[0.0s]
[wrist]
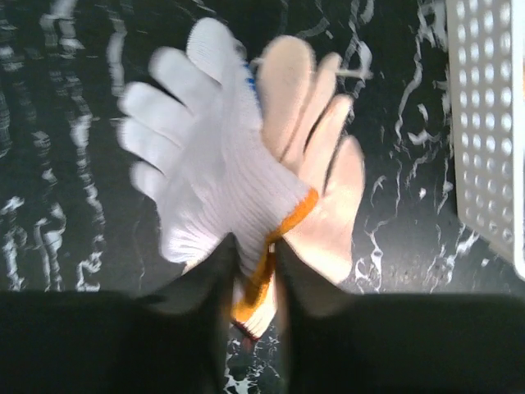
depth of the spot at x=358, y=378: 29mm
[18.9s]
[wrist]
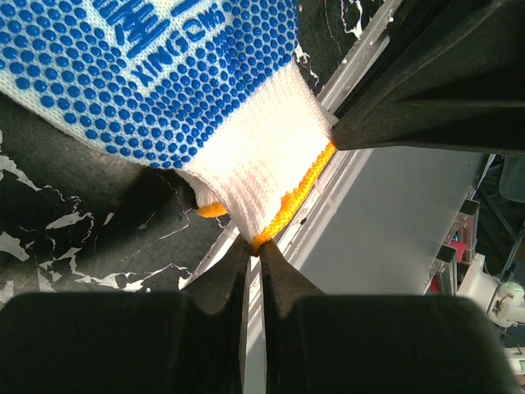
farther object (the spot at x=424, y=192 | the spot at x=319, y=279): The spot at x=424, y=192
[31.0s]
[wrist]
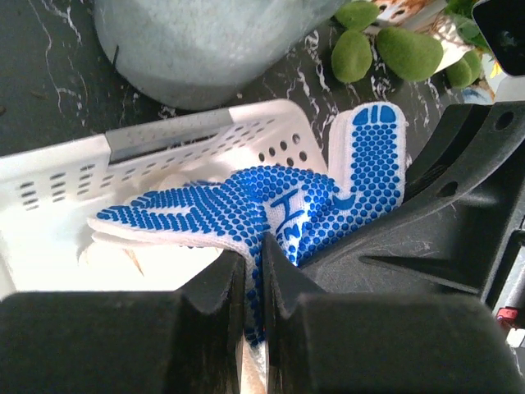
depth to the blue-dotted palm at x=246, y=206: 143mm
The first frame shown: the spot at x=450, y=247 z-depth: 288mm
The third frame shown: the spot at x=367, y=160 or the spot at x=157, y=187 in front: The spot at x=367, y=160
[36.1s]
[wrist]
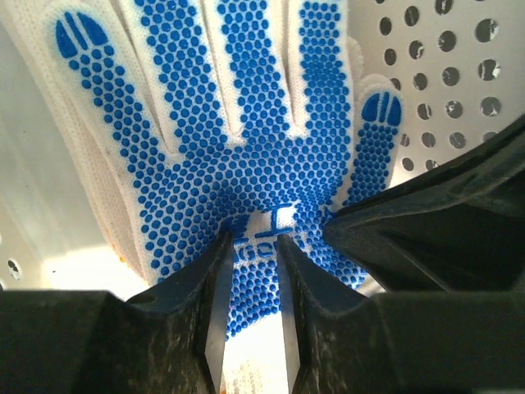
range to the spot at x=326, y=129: 143mm
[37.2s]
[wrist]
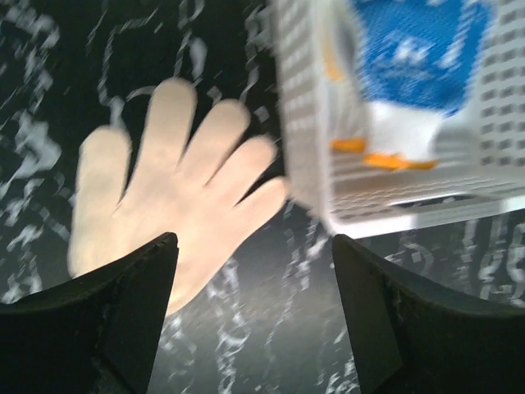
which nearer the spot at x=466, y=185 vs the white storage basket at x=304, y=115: The white storage basket at x=304, y=115
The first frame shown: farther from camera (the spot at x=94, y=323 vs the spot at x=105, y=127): The spot at x=105, y=127
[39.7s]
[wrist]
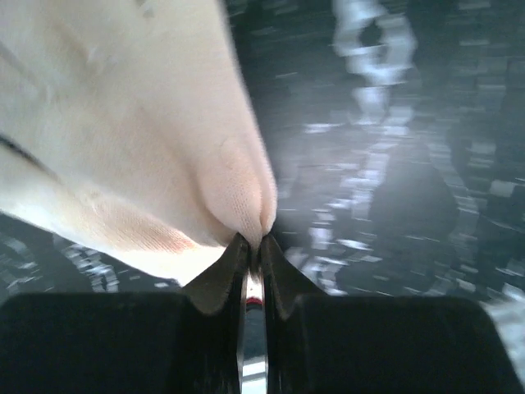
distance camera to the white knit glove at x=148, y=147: 130mm
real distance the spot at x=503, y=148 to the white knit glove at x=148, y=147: 169mm
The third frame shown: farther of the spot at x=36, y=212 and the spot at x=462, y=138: The spot at x=36, y=212
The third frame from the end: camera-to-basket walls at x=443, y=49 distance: 140mm
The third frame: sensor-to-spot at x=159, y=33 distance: 207mm
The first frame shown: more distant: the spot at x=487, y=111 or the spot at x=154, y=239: The spot at x=154, y=239
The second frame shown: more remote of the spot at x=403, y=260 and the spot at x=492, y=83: The spot at x=403, y=260
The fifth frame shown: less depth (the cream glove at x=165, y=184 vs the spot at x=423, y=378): The spot at x=423, y=378
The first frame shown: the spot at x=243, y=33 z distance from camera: 251mm
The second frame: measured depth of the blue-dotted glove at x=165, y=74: 110mm
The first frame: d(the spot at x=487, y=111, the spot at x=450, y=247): 133mm
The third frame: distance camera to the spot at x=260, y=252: 127mm
